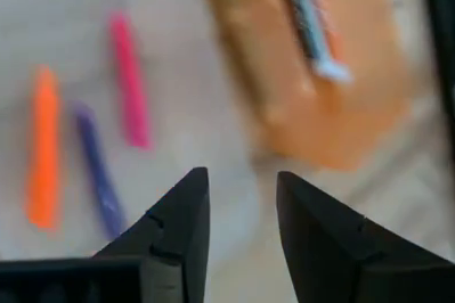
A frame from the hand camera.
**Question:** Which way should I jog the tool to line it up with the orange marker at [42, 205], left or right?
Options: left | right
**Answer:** left

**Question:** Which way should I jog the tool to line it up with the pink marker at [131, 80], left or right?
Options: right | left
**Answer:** left

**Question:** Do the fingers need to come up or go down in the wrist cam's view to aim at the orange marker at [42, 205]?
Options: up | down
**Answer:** down

